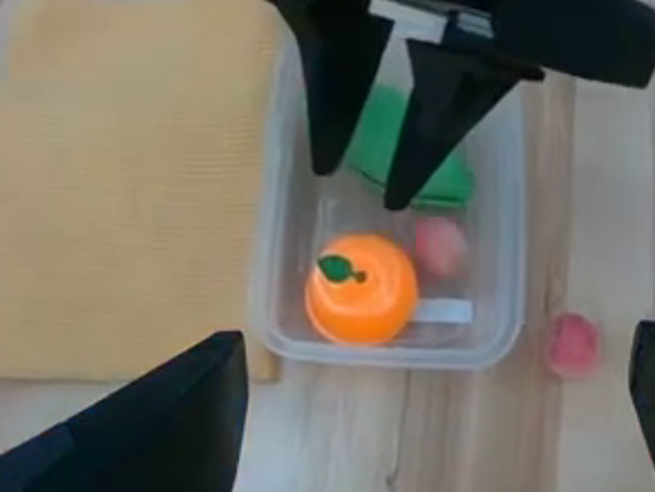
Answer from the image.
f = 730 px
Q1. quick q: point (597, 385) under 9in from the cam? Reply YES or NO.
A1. NO

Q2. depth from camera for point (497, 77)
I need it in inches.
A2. 10.4in

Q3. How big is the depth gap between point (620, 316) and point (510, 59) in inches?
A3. 5.3in

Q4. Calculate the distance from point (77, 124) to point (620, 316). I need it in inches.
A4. 11.8in

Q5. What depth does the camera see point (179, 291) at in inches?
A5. 14.4in

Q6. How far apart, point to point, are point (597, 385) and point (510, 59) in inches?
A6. 7.6in

